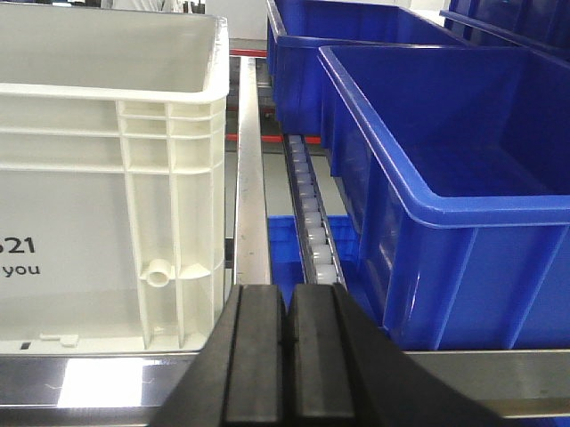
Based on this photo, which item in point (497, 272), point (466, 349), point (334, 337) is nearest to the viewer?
point (334, 337)

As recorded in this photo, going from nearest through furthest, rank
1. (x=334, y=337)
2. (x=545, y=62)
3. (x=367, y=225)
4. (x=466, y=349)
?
1. (x=334, y=337)
2. (x=466, y=349)
3. (x=367, y=225)
4. (x=545, y=62)

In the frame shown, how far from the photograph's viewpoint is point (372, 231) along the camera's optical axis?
1.474 feet

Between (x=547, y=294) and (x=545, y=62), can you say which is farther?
(x=545, y=62)

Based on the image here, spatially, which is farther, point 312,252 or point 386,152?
point 312,252

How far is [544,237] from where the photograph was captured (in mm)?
306

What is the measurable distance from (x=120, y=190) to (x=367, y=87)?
1.683ft

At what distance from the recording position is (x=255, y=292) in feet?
0.353

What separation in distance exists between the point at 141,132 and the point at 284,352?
200mm

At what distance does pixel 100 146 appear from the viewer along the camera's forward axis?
0.259 metres

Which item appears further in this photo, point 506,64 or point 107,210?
point 506,64

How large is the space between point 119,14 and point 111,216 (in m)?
0.330

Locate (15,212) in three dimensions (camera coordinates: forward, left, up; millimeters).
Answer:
(276, 165, -9)

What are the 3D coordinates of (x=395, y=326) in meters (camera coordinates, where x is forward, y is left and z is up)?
(0.373, -0.097, -0.110)

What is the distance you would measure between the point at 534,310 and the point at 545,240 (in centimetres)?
7.4

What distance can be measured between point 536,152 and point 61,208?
655 mm

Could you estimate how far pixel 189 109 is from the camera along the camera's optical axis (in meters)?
0.252

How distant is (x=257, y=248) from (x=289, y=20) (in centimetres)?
77.8

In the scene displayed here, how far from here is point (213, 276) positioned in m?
0.308

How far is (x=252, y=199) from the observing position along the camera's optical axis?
527 millimetres

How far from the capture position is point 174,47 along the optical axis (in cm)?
53.5

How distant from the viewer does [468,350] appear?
37.2cm

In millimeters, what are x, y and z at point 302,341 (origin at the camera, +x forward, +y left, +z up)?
(89, -4, -29)
